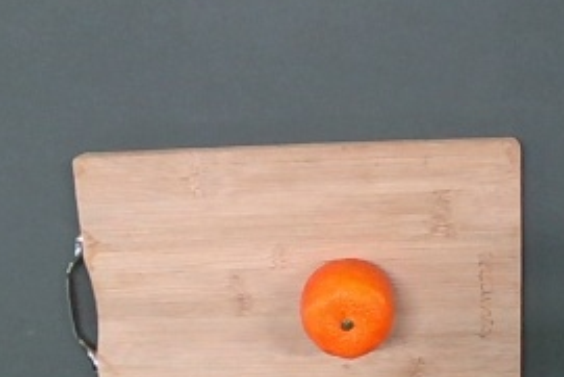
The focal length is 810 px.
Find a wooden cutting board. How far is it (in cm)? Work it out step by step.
Position in the image: (202, 240)
Edge pixels: (95, 299), (518, 288)
Apparent span = √((518 - 95)² + (299 - 288)²) = 423 px
Real span ≈ 32.3 cm
Distance from the camera = focal length · real span / apparent span = 810 · 32.3 / 423 = 61.9 cm
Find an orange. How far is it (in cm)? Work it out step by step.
Position in the image: (346, 307)
Edge pixels: (347, 259), (347, 357)
Apparent span = 357 - 259 = 98 px
Real span ≈ 6.9 cm
Distance from the camera = focal length · real span / apparent span = 810 · 6.9 / 98 = 57.0 cm
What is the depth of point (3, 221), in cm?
62.0
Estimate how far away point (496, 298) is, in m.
0.611
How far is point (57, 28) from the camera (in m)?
0.589
